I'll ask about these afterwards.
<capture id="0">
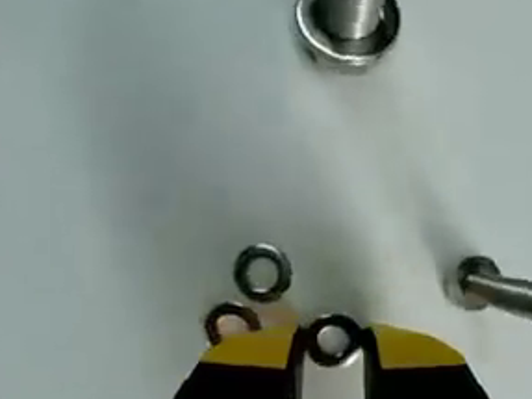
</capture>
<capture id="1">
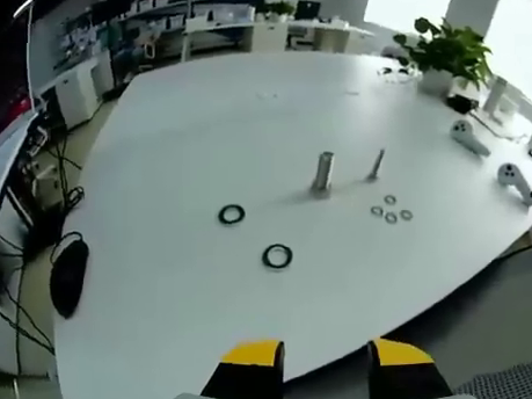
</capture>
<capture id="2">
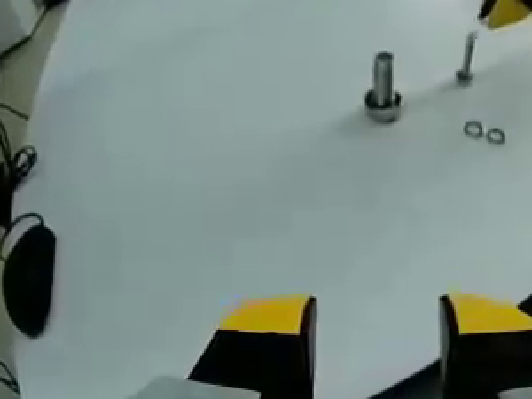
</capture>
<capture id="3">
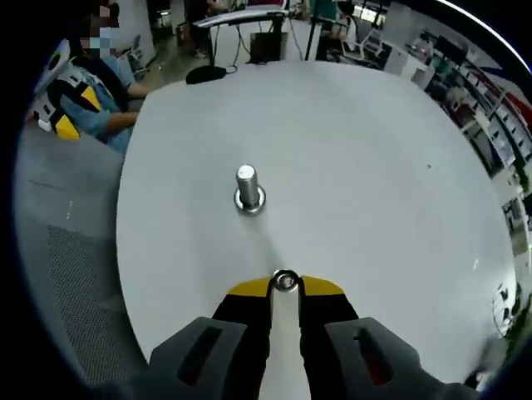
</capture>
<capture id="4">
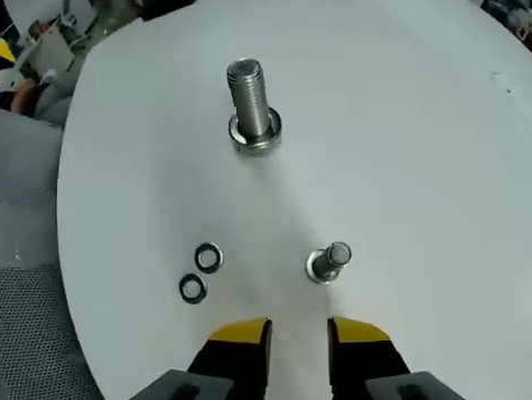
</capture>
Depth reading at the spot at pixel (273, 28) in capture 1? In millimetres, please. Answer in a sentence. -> Relative to the camera, the spot at pixel (273, 28) in capture 1 sits at a depth of 2411 millimetres.
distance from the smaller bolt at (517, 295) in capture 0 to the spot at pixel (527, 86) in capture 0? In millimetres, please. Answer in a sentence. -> The distance separating the smaller bolt at (517, 295) in capture 0 and the spot at pixel (527, 86) in capture 0 is roughly 93 millimetres.
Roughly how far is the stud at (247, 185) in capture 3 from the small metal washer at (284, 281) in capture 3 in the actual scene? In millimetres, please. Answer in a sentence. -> The straight-line distance between the stud at (247, 185) in capture 3 and the small metal washer at (284, 281) in capture 3 is 89 millimetres.
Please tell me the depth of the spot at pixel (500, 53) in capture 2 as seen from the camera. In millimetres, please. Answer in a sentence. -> The depth of the spot at pixel (500, 53) in capture 2 is 355 millimetres.
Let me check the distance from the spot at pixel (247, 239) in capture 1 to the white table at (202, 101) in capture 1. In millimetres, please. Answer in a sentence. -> As the crow flies, the spot at pixel (247, 239) in capture 1 to the white table at (202, 101) in capture 1 is 445 millimetres.
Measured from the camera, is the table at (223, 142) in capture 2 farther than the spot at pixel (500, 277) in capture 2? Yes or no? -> Yes
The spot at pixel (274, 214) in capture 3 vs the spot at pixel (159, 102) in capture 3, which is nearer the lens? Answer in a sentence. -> Out of the spot at pixel (274, 214) in capture 3 and the spot at pixel (159, 102) in capture 3, closest to the camera is the spot at pixel (274, 214) in capture 3.
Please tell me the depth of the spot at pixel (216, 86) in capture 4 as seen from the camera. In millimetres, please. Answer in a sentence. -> The picture puts the spot at pixel (216, 86) in capture 4 at a depth of 199 millimetres.
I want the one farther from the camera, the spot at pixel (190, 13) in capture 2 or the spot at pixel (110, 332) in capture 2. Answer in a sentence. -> Between the spot at pixel (190, 13) in capture 2 and the spot at pixel (110, 332) in capture 2, the object deeper in the scene is the spot at pixel (190, 13) in capture 2.
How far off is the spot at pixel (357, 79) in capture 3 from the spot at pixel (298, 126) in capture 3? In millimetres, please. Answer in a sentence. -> distance from the spot at pixel (298, 126) in capture 3 to the spot at pixel (357, 79) in capture 3 is roughly 371 millimetres
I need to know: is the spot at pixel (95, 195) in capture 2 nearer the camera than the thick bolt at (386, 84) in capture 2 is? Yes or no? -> No
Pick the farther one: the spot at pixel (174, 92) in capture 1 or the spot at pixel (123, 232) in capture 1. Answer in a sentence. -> For the spot at pixel (174, 92) in capture 1 versus the spot at pixel (123, 232) in capture 1, the deeper object is the spot at pixel (174, 92) in capture 1.
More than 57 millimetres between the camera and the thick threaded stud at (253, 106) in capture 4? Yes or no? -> Yes
